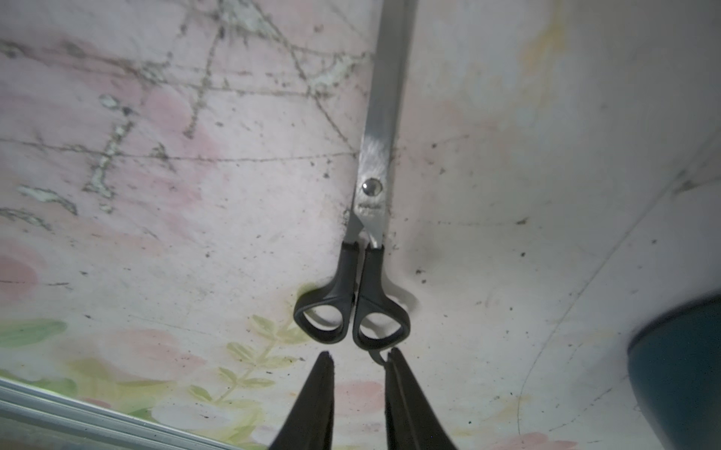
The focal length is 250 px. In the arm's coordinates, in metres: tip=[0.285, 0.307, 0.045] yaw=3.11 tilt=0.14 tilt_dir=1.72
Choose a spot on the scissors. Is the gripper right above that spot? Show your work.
Scissors: pixel (369, 210)
Spot straight below the gripper: (357, 311)
Offset right in the image ≈ 0.004 m
Offset up in the image ≈ 0.047 m
Image right, in the arm's axes = (cos(yaw), sin(yaw)) = (cos(3.11), sin(3.11)) = (-1.000, 0.032)
Image up, in the arm's axes = (-sin(yaw), cos(yaw)) = (-0.032, -1.000)
Move = offset right · image right + offset up · image up = 0.004 · (-1.000, 0.032) + 0.047 · (-0.032, -1.000) = (-0.006, -0.047) m
Target = tip + move = (0.285, 0.307) + (-0.006, -0.047) = (0.279, 0.260) m
Length of the move = √((-0.006)² + (-0.047)²) = 0.047 m
Lined up (within 0.02 m)? 0.047 ≥ 0.02, so no
